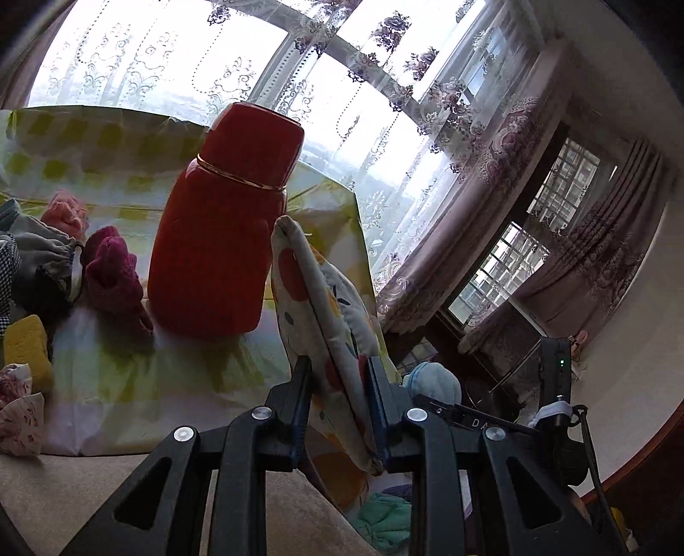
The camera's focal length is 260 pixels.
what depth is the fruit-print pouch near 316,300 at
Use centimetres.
10.0 cm
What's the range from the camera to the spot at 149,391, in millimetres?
174 mm
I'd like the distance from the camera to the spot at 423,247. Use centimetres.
126.5 cm
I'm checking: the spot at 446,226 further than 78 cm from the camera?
yes
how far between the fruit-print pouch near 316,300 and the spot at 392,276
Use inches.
52.9 in
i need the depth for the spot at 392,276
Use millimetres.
1404 mm
